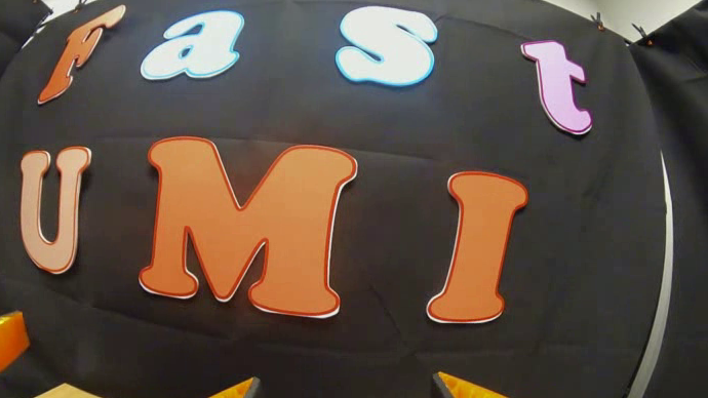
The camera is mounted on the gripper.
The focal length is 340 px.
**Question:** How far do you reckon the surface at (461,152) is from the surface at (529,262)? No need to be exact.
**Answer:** 10 inches.

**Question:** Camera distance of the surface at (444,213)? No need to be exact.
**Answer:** 21 inches.

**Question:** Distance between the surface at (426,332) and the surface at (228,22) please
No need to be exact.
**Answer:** 30 inches.

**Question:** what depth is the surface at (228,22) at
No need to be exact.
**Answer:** 21 inches.

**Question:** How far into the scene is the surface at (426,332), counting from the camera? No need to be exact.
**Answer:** 21 inches.

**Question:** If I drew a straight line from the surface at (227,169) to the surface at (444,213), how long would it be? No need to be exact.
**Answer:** 14 inches.

